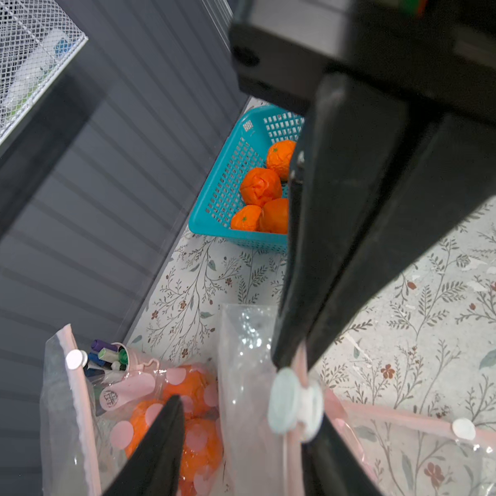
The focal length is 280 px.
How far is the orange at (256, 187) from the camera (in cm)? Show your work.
True size ≈ 7.2 cm
Edges: (241, 195), (279, 177)
Apparent size = sqrt((279 - 241)^2 + (195 - 177)^2) = 42 px
Distance from the camera = focal length * true size / apparent size = 280 * 7.2 / 42 = 48.0 cm
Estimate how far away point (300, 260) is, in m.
0.074
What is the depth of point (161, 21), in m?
0.603
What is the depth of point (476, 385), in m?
0.273
